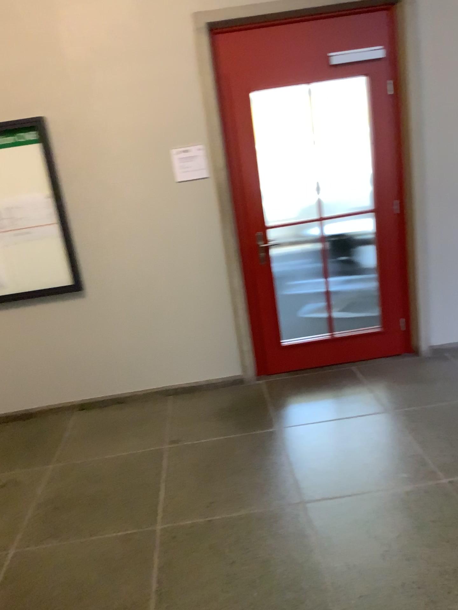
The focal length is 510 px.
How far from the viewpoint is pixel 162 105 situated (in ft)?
10.5

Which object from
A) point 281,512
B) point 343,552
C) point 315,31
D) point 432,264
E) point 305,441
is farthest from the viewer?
point 432,264

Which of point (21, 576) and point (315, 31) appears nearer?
point (21, 576)

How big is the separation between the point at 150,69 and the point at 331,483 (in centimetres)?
264

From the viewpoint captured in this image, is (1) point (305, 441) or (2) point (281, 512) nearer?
(2) point (281, 512)

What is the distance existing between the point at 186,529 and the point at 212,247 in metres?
1.83

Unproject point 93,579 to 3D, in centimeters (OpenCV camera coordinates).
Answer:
(-55, 115, 207)

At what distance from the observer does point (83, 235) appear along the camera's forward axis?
3.39m

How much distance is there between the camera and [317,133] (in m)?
3.37

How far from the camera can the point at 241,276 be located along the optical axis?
356cm

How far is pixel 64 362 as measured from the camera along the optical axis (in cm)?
358

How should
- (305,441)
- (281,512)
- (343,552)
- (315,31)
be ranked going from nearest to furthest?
(343,552), (281,512), (305,441), (315,31)

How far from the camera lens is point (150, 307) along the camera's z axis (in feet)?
11.6

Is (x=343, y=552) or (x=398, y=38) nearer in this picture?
(x=343, y=552)

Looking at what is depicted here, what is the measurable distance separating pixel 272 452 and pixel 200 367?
104 centimetres

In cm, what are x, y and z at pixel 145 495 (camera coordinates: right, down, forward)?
(-42, 101, 257)

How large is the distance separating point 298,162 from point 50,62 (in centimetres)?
168

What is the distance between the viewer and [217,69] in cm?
324

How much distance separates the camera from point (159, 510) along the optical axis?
2.44m

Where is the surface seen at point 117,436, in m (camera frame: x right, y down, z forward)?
(-0.70, 0.88, 3.21)

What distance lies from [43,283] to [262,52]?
2.10 metres

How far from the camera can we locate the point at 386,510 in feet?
7.34

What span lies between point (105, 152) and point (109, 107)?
0.92 feet
